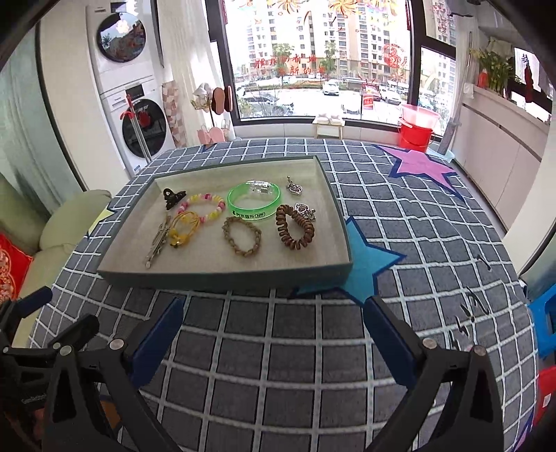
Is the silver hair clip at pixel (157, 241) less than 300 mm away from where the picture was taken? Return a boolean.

true

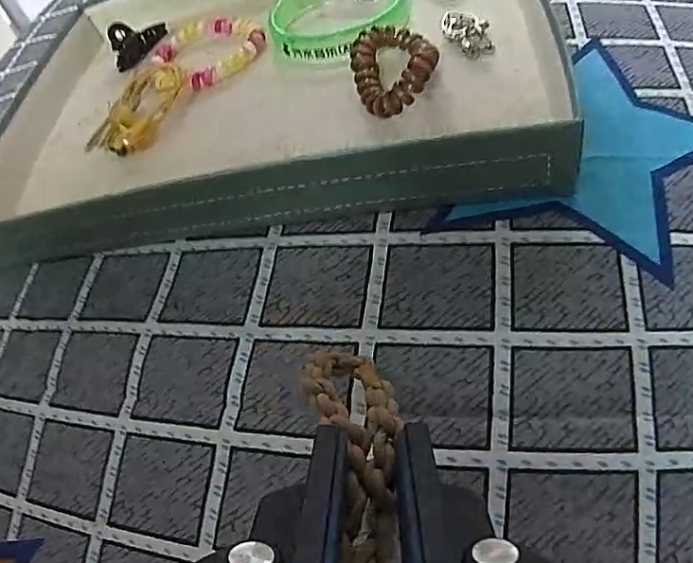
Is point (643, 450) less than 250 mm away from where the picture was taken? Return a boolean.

true

